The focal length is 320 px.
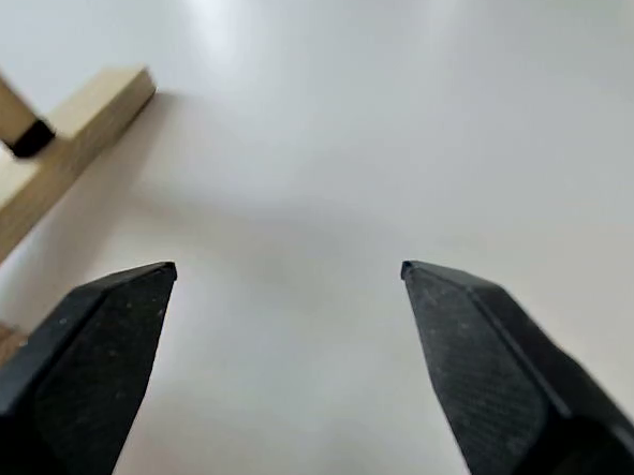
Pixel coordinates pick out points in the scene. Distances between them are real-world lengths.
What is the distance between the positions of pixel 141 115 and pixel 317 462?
0.226 m

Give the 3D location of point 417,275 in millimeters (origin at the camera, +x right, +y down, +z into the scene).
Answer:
(28, 11, 92)

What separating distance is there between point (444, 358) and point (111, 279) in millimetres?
80

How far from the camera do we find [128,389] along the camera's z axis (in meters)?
0.070

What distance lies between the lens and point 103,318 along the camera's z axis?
0.063 meters

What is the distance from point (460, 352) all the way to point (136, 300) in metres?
0.075

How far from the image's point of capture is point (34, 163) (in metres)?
0.167

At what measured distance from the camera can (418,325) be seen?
0.092 meters

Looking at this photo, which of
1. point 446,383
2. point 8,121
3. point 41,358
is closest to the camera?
point 41,358

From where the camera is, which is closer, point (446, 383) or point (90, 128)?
point (446, 383)

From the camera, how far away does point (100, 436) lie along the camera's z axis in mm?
60

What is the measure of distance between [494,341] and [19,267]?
0.195 metres

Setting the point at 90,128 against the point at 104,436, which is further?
the point at 90,128

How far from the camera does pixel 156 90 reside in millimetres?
233

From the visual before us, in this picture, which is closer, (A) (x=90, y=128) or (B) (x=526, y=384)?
(B) (x=526, y=384)

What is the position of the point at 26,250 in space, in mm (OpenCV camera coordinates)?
(-145, 6, 155)

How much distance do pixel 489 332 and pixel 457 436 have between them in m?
0.027

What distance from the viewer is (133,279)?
76 millimetres

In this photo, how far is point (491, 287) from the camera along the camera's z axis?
0.225 ft

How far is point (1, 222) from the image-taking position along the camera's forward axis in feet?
0.482

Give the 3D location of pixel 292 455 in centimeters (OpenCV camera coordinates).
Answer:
(-0.8, 6.9, 10.0)

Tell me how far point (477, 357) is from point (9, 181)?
0.216m

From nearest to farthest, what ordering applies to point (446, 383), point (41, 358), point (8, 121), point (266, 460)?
1. point (41, 358)
2. point (446, 383)
3. point (266, 460)
4. point (8, 121)
